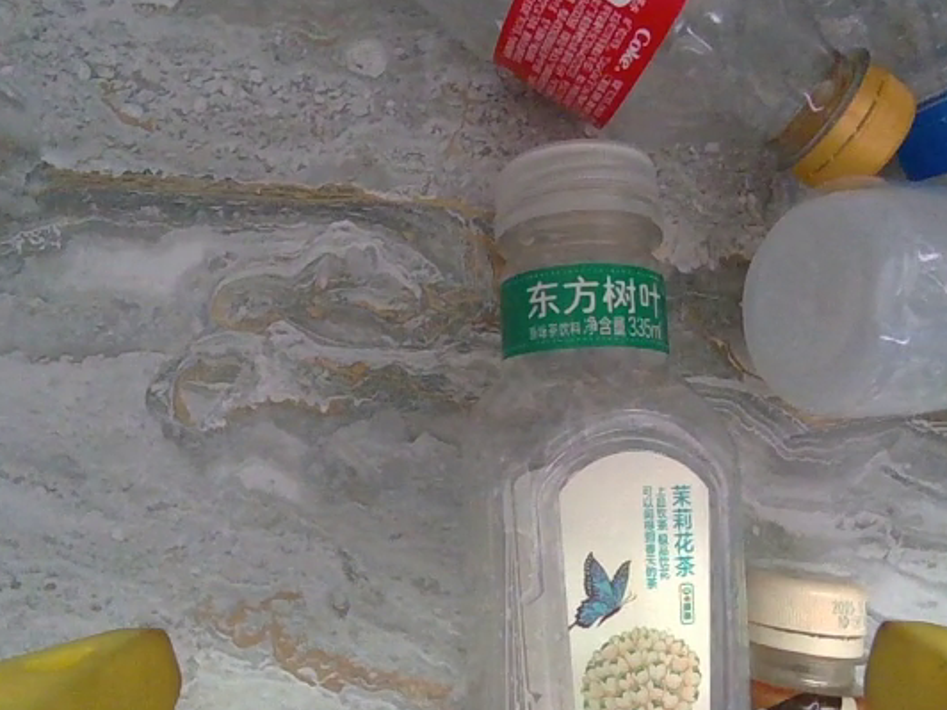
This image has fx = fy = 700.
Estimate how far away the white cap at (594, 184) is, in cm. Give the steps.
True size ≈ 3.8 cm
Edges: (496, 191), (656, 180)
Apparent size = sqrt((656 - 496)^2 + (191 - 180)^2) = 160 px
Depth = focal length * true size / apparent size = 700 * 3.8 / 160 = 16.6 cm
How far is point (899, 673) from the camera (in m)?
0.09
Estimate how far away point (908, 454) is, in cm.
21.3
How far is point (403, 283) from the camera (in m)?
0.19
